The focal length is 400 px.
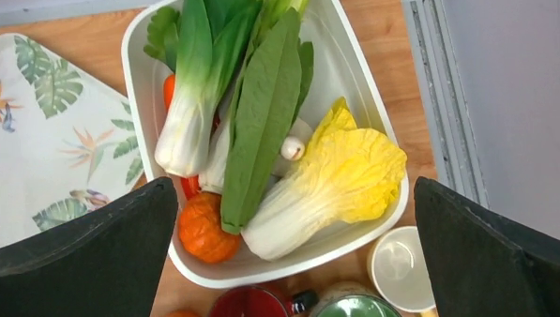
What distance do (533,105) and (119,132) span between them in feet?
1.637

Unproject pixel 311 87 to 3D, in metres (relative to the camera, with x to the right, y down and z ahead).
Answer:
(0.044, -0.095, 0.534)

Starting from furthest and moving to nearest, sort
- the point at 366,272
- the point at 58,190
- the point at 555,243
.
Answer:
the point at 58,190, the point at 366,272, the point at 555,243

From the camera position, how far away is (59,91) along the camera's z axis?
570 mm

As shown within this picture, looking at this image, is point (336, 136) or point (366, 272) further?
point (366, 272)

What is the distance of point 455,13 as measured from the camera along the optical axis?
526 millimetres

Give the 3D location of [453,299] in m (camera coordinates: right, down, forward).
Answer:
(0.044, 0.036, 0.102)

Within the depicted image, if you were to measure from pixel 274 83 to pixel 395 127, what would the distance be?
0.185m

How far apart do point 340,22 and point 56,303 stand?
462 mm

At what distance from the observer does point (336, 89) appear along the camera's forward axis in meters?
0.535

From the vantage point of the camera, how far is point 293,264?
0.433 metres

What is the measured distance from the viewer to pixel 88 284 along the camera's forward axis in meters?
0.083

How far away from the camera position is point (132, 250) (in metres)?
0.103

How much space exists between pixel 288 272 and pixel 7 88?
1.552 feet

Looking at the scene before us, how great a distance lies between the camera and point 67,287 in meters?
0.076

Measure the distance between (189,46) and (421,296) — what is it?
0.365 m

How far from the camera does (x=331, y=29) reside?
51.8 centimetres

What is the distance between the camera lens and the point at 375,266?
0.409 m

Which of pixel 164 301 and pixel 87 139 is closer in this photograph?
pixel 164 301

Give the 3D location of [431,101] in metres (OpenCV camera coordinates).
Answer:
(0.215, -0.080, 0.555)

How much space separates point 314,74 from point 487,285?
18.83 inches

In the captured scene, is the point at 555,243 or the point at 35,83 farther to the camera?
the point at 35,83

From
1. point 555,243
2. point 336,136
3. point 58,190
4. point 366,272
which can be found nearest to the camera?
point 555,243
